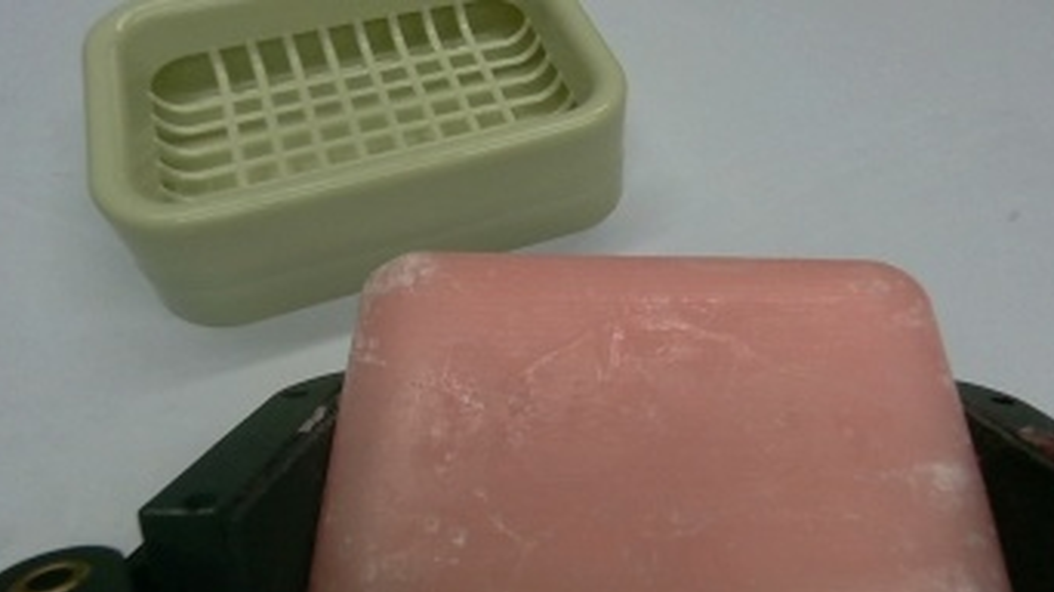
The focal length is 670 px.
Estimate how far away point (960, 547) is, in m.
0.07
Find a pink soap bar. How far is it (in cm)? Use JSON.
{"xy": [654, 494], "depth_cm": 7.0}
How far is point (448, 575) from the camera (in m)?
0.07
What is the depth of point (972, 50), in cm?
22.4
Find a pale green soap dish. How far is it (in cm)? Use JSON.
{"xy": [328, 134], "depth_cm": 17.5}
